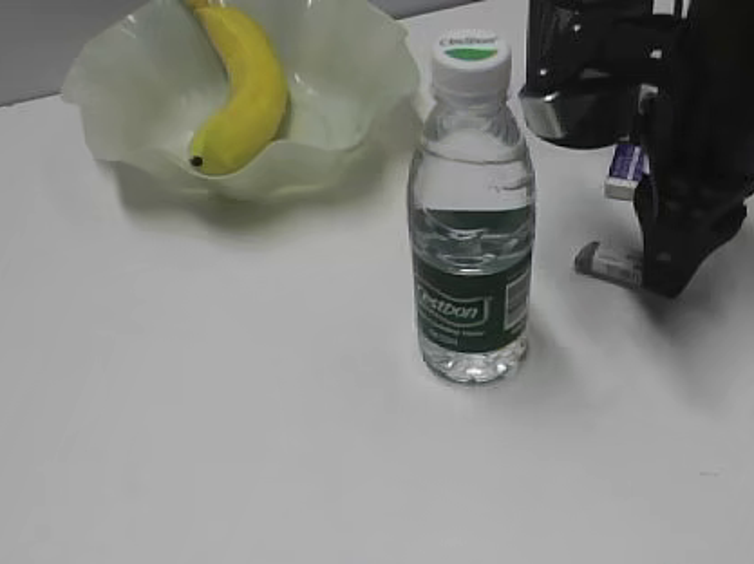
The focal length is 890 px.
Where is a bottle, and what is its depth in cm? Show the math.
Pixel: (471, 172)
Edges: (409, 206), (534, 206)
Apparent size = 534 − 409 = 125 px
True size ≈ 5.4 cm
Depth = focal length × true size ÷ apparent size = 890 × 5.4 ÷ 125 = 38.4 cm
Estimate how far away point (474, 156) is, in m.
0.352
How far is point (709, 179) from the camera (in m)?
0.400
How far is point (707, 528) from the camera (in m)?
0.405
